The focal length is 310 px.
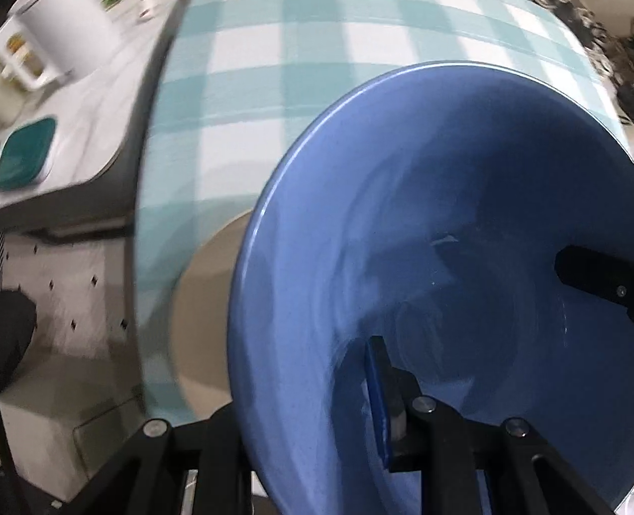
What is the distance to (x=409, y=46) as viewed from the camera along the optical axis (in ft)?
0.895

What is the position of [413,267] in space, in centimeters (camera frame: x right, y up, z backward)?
(4.1, -0.4, -12.5)

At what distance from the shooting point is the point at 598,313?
9.8 cm

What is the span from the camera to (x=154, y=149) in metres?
0.241

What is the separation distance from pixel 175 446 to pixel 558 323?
0.556 ft

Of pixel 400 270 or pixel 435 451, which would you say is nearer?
pixel 435 451

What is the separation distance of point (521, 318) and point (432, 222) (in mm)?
68

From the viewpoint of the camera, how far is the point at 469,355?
0.410ft

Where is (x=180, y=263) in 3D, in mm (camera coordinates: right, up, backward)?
(-108, -4, -227)

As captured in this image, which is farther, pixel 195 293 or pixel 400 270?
pixel 195 293

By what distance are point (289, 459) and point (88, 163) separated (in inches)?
17.31

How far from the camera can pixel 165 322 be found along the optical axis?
0.720 ft

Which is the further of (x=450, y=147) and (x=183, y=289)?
(x=183, y=289)

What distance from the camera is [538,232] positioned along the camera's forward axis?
0.118 meters

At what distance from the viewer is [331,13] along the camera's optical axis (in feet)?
0.905

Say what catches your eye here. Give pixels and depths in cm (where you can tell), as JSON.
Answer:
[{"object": "table", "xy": [289, 58], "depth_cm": 26.2}, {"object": "teal-lidded box", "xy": [23, 154]}, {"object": "beige plate", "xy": [199, 314], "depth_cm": 18.5}, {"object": "white jug", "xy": [63, 33]}]

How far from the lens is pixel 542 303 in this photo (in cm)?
12.2

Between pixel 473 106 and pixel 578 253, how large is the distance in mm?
82
